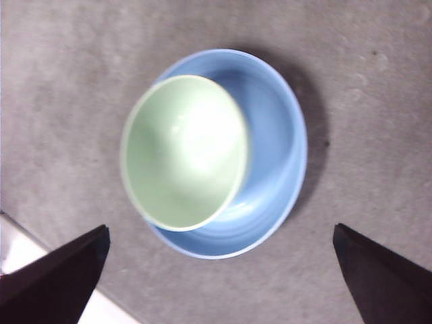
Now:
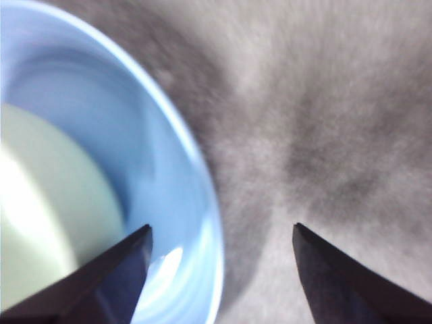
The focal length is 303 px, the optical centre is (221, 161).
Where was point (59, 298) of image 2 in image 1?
on the gripper
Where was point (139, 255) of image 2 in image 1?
on the gripper
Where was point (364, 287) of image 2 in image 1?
on the gripper
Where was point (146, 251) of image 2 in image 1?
on the gripper
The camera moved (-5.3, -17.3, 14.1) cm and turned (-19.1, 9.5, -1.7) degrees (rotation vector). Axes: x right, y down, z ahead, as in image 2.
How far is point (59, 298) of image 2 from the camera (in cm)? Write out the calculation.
Match in image 1: it moves with the camera, so can't triangulate
Depth ≈ 7.3 cm
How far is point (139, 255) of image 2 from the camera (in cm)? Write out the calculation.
Match in image 1: it moves with the camera, so can't triangulate
Depth ≈ 10.7 cm
